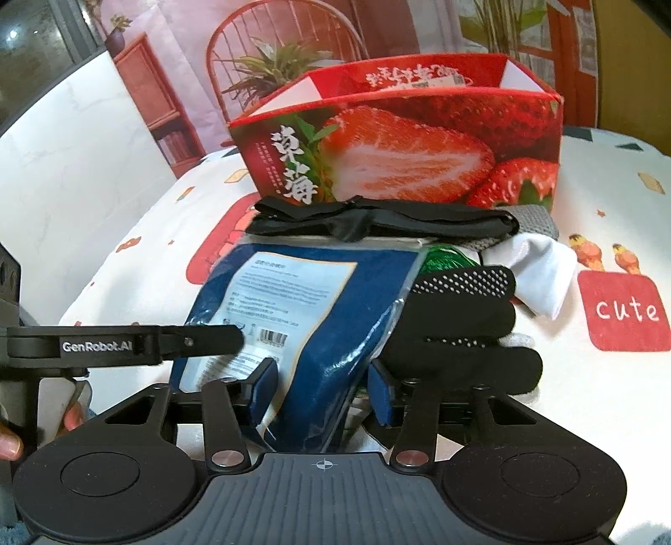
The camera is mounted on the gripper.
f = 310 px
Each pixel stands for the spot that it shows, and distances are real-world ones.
Let me check the distance from pixel (396,417) to pixel (342,191). 10.0 inches
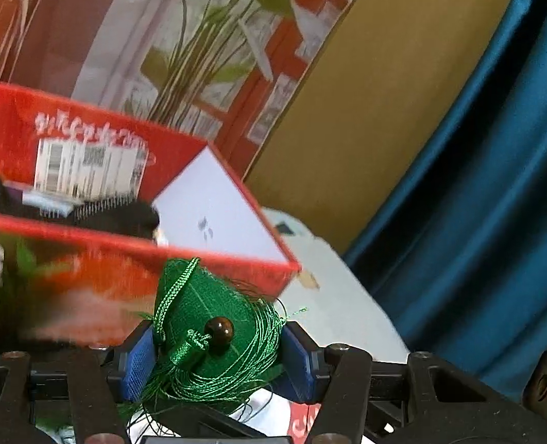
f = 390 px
Let me check the distance from pixel (146,105) to pixel (541,204). 26.0 inches
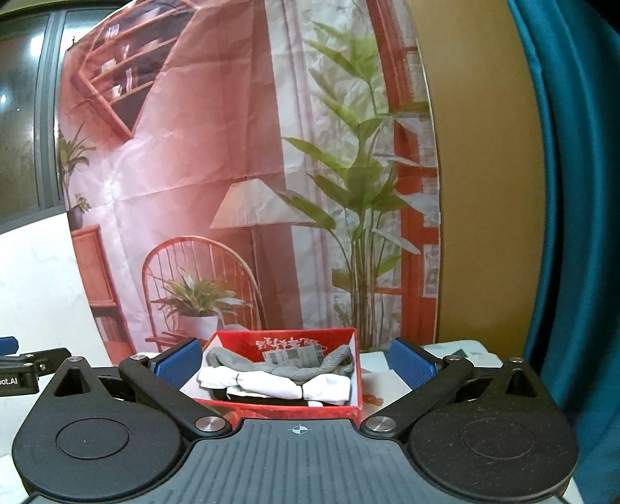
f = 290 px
Let me check the distance from pixel (494,330) to pixel (396,230). 16.9 inches
